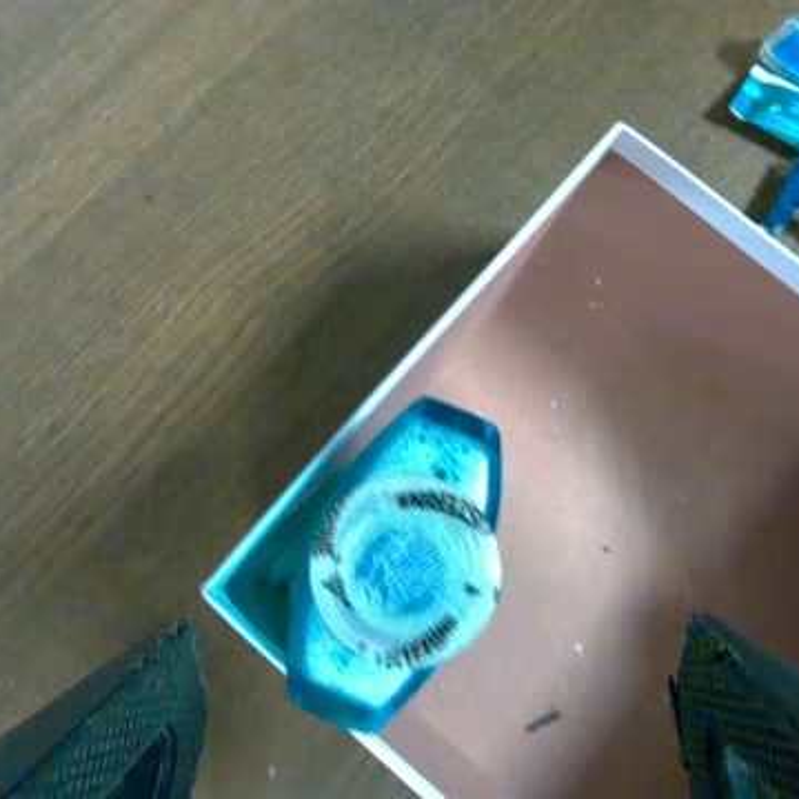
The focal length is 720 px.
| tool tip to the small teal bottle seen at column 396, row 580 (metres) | 0.023 |
